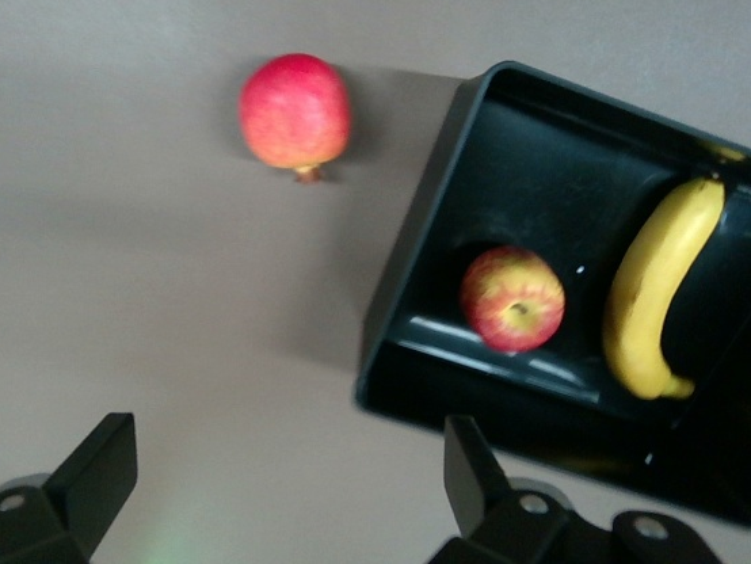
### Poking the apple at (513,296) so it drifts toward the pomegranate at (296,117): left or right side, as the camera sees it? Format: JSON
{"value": "right"}

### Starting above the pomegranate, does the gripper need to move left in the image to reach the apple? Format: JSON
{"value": "no"}

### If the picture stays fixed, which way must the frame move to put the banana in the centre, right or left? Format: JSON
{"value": "right"}

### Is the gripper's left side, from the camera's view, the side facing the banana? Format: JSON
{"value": "no"}

